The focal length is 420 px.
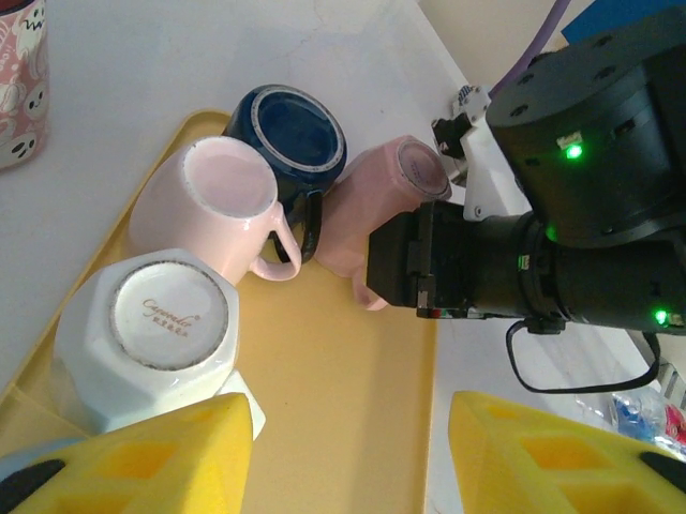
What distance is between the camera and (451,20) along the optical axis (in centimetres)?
69.2

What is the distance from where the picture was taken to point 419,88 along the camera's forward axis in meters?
0.571

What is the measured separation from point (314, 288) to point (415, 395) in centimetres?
12.3

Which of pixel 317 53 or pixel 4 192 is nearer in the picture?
pixel 4 192

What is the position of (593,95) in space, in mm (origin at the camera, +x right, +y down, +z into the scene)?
(79, -51, 132)

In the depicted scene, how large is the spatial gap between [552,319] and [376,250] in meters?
0.116

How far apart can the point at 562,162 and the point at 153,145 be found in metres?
0.291

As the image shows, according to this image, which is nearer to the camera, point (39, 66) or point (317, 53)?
point (39, 66)

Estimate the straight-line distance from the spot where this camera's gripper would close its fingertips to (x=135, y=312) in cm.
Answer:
11.1

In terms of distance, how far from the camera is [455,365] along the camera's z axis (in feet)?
1.290

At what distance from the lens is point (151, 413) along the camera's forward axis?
0.548 feet

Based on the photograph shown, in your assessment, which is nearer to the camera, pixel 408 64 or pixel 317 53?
pixel 317 53

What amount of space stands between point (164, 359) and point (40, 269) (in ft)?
0.481

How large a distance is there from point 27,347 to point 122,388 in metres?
0.120

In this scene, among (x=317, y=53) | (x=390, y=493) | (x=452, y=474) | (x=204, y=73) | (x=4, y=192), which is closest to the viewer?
(x=4, y=192)

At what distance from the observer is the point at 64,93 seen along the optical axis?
304 millimetres

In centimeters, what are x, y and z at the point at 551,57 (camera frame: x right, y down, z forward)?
(8.5, -8.2, 17.1)

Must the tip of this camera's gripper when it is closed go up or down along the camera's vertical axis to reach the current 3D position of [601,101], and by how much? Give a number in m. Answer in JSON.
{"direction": "up", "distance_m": 0.084}

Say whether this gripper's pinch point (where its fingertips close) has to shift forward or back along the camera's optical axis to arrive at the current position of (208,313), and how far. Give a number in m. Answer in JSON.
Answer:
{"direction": "forward", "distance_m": 0.086}

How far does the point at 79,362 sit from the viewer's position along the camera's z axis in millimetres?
158

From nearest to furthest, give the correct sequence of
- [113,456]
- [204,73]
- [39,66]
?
[113,456], [39,66], [204,73]

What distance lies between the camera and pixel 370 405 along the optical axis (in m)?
0.326

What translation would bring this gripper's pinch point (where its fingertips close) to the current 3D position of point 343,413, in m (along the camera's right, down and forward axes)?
(-0.002, 0.082, 0.218)

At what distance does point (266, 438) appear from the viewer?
10.86 inches

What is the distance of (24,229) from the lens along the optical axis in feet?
0.835

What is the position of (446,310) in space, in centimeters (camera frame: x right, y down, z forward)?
(5.9, 3.1, 24.2)

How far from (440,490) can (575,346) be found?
0.931 ft
